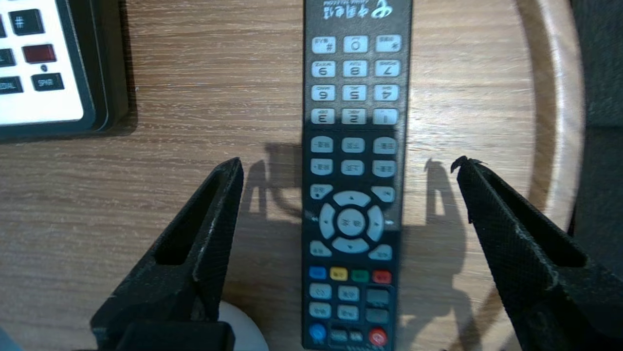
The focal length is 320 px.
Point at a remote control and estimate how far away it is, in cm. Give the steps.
Position in the image: (357, 92)
Edges: (303, 173), (403, 175)
Span in the image = √((403 − 303)² + (175 − 173)²) = 100 px
True span ≈ 4.7 cm
Distance from the camera = focal length × true span / span in the image = 320 × 4.7 / 100 = 15.0 cm
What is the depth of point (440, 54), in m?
0.156
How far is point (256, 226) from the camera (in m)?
0.178
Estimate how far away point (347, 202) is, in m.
0.150
